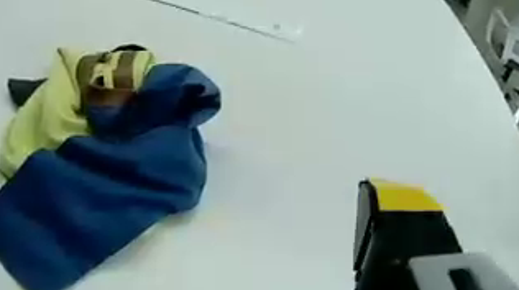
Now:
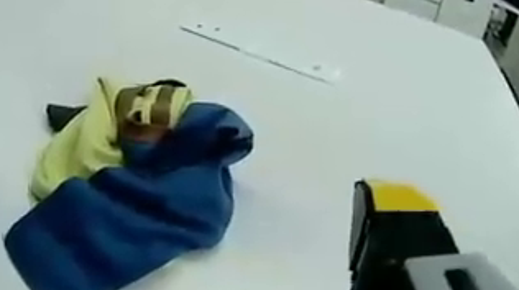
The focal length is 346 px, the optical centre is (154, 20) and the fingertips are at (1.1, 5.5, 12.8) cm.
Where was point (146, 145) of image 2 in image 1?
[111, 110]
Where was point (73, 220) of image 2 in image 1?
[44, 194]
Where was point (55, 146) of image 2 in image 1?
[18, 121]
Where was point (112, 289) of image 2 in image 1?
[93, 263]
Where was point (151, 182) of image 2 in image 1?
[121, 148]
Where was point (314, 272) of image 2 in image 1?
[294, 227]
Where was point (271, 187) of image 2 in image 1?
[242, 144]
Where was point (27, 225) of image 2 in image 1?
out of view
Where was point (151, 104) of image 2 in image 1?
[113, 69]
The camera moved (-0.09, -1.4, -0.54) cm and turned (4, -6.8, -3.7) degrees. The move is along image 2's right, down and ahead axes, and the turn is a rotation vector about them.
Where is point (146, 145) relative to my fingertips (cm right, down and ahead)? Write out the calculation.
Same point in image 1: (111, 110)
Lens distortion: too large to triangulate
Depth by eye ≈ 28.7 cm
Right of the camera ≈ -0.6 cm
Down from the camera ≈ 10.8 cm
From the fingertips = (right, down, depth) - fingertips = (-0.6, 10.8, 28.7) - (1.1, 5.5, 12.8) = (-1.7, 5.3, 15.9) cm
Between the fingers? no
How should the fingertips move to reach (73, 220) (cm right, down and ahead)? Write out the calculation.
Same point in image 1: (44, 194)
Lens distortion: too large to triangulate
Depth by eye ≈ 22.5 cm
Right of the camera ≈ -6.1 cm
Down from the camera ≈ 15.1 cm
From the fingertips = (right, down, depth) - fingertips = (-6.1, 15.1, 22.5) - (1.1, 5.5, 12.8) = (-7.2, 9.6, 9.7) cm
Between the fingers? no
